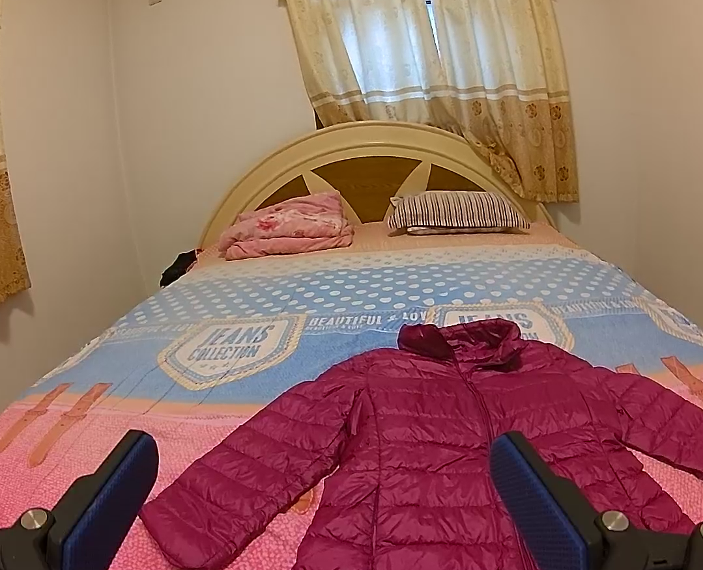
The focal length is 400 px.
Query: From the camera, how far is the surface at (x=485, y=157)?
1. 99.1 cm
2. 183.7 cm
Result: 2.
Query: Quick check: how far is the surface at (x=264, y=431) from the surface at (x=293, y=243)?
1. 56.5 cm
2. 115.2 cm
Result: 2.
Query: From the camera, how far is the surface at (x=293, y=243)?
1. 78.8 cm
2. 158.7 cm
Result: 2.
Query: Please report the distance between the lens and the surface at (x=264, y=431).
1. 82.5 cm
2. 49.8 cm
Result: 2.
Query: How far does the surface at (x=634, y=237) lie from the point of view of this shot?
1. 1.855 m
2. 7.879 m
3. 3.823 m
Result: 1.
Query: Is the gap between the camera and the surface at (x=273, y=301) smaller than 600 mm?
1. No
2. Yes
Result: 1.
